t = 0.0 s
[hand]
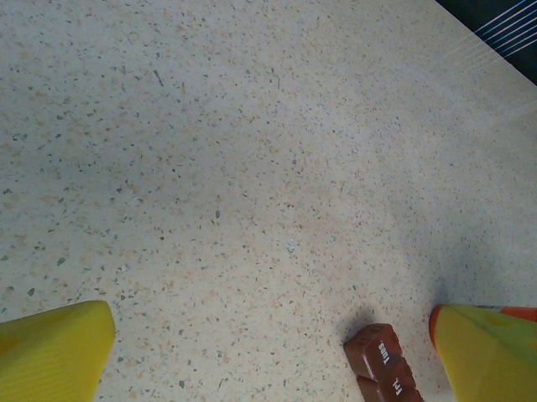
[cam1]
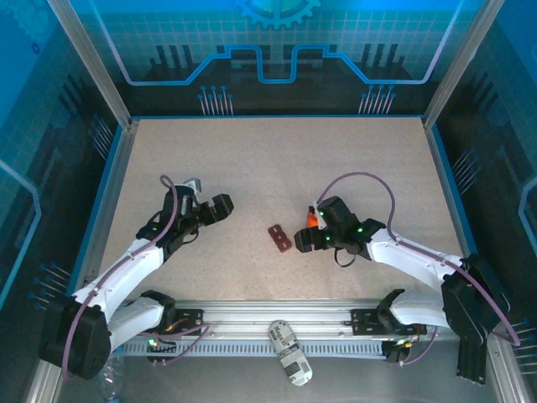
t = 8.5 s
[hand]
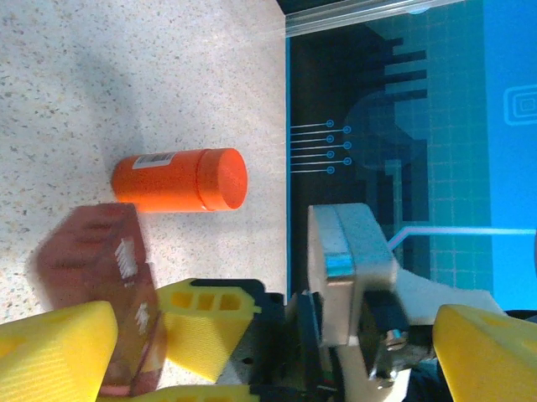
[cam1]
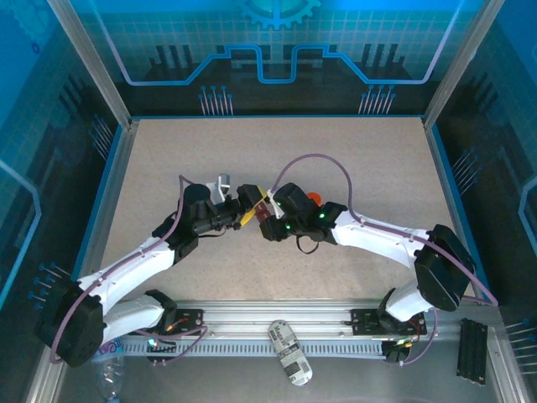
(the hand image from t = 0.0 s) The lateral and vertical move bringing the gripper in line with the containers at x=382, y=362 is 0.083 m to the right and 0.148 m down.
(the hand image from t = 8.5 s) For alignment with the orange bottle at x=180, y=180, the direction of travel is left.
